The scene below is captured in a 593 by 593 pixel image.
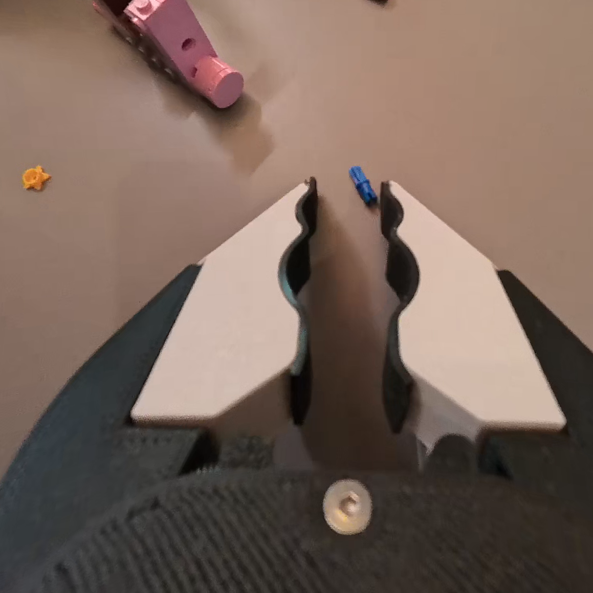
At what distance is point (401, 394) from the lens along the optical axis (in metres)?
0.08

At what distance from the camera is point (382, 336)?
0.475 feet

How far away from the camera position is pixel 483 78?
0.14m

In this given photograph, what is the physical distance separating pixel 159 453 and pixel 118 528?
0.45 inches

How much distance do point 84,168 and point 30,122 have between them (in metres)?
0.04

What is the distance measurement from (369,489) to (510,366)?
0.03m

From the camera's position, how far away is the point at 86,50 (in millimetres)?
179

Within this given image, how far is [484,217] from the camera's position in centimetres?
14.1

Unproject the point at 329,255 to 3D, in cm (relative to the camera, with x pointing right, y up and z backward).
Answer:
(1.3, 1.6, -15.1)

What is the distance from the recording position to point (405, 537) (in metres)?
0.05

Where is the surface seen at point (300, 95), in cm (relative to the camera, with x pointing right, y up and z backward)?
(0.2, 8.3, -15.8)

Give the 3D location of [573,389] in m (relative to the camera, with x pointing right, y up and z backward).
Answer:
(0.046, -0.015, -0.066)

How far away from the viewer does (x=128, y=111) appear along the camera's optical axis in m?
0.17

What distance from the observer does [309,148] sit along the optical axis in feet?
0.51

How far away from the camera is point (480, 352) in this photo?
73 mm
